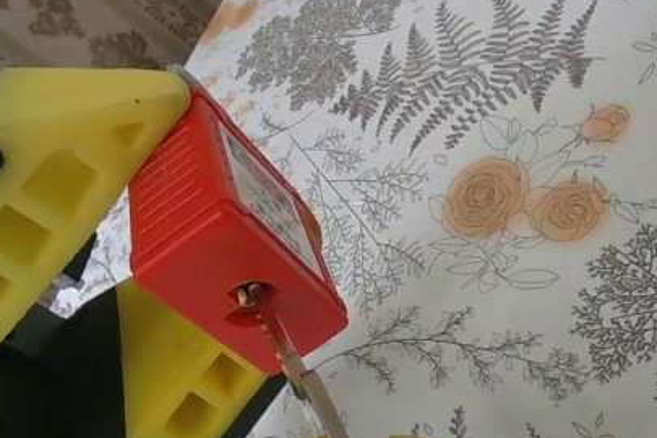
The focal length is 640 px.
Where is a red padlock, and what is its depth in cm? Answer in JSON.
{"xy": [226, 237], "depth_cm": 10.1}
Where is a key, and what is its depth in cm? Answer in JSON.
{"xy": [334, 430], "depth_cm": 8.6}
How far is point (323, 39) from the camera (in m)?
0.422
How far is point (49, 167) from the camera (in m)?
0.111
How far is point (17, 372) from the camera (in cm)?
15.1
